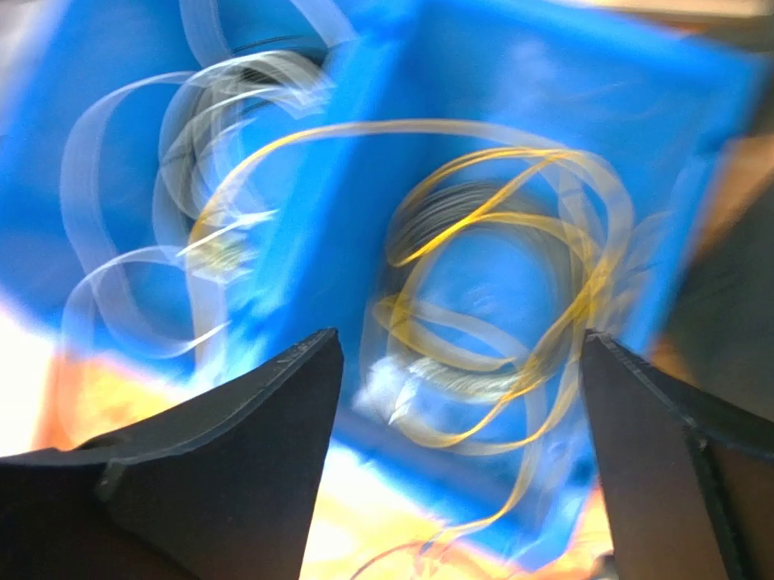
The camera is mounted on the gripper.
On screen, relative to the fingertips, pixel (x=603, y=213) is higher.
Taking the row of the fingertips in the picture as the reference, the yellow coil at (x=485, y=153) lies above it.
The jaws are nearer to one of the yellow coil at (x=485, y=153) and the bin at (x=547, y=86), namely the bin.
